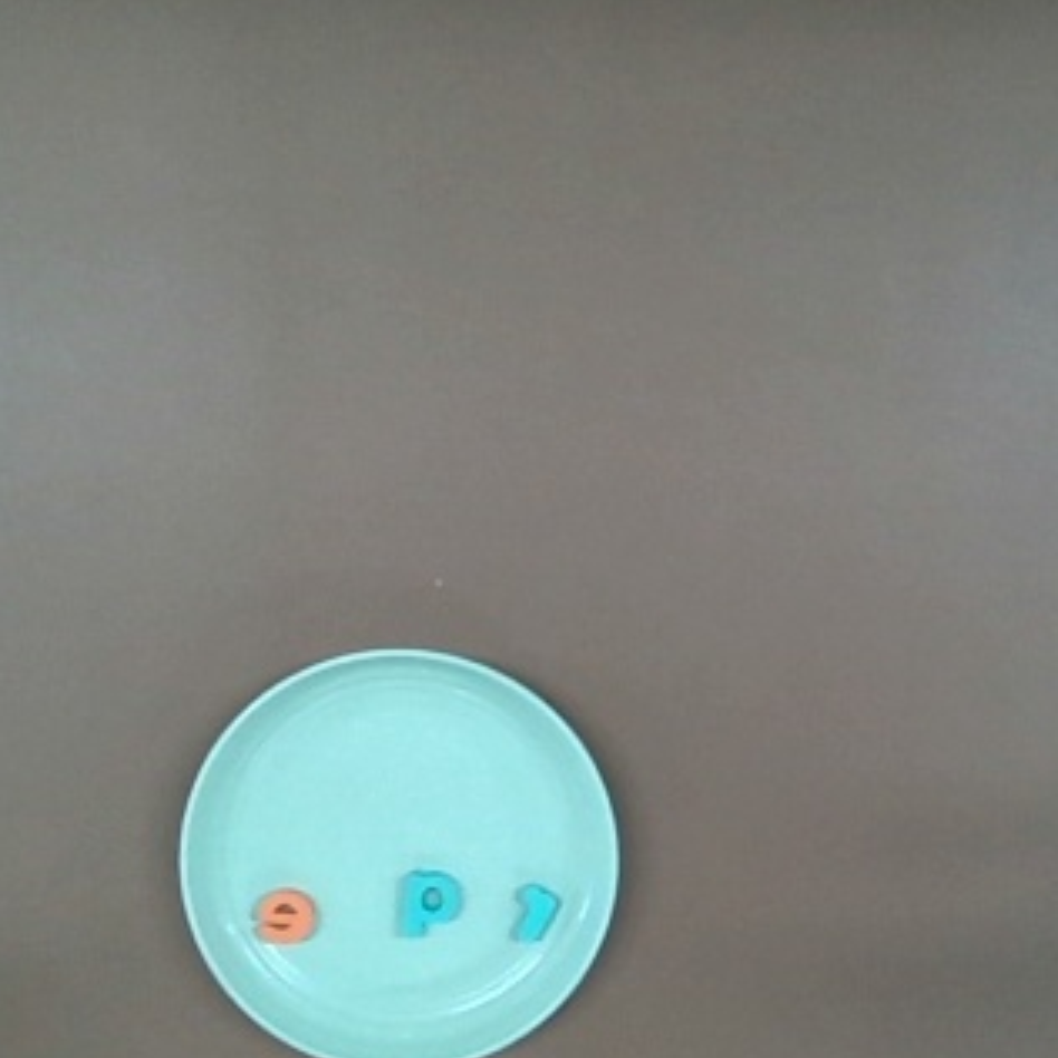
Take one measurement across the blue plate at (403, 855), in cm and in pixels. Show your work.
Real size ~ 20.2 cm
Opposite edges: (182, 860), (617, 860)
Size in the image = 617 - 182 = 435 px
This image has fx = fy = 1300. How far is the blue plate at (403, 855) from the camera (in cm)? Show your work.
Depth = focal length * real size / size in the image = 1300 * 20.2 / 435 = 60.4 cm
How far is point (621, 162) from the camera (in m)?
0.583
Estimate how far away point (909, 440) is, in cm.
60.3
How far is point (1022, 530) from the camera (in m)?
0.611
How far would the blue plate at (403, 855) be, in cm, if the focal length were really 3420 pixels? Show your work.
Depth = focal length * real size / size in the image = 3420 * 20.2 / 435 = 158.8 cm
